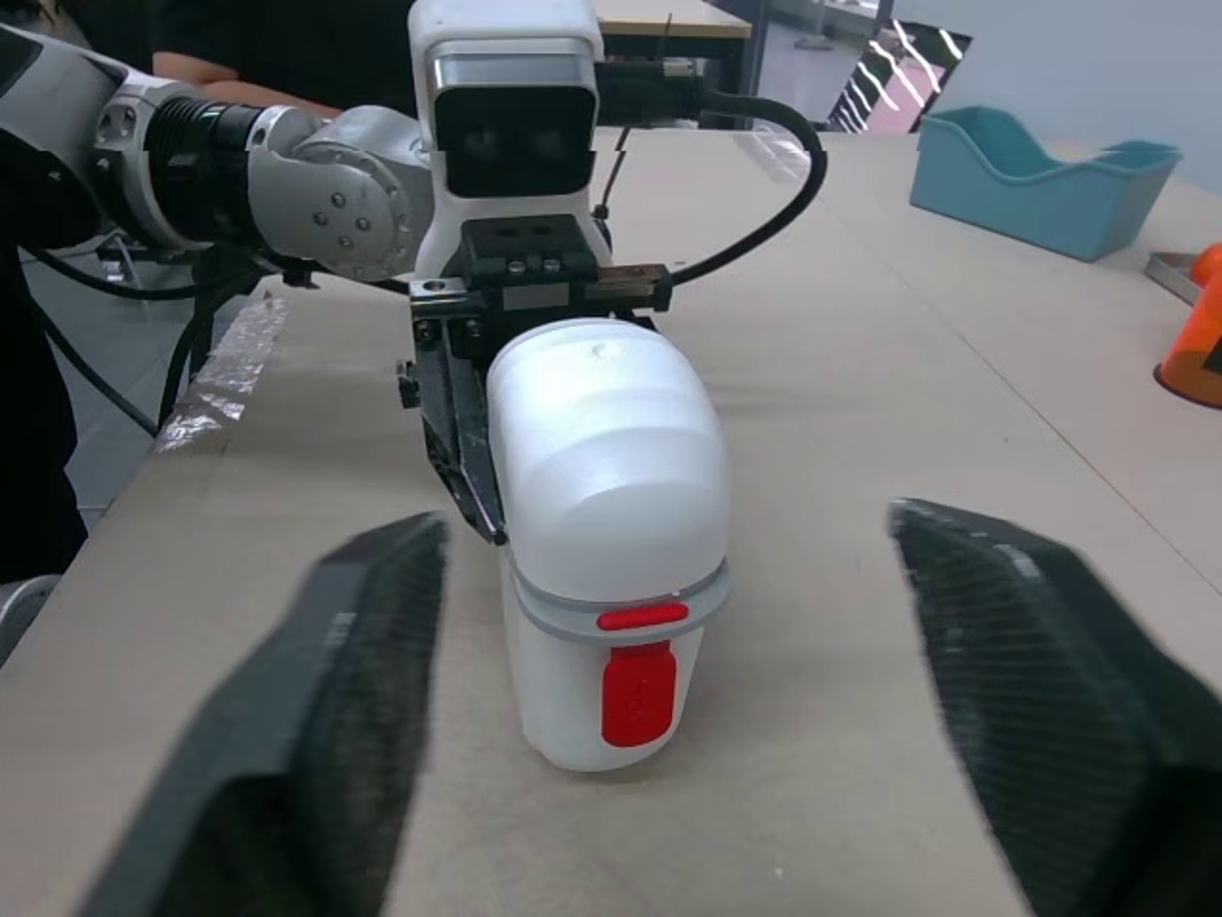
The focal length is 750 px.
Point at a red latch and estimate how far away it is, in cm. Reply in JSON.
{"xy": [640, 694], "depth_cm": 15.8}
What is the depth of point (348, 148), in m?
0.270
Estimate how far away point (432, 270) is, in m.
0.233
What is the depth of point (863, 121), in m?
1.060
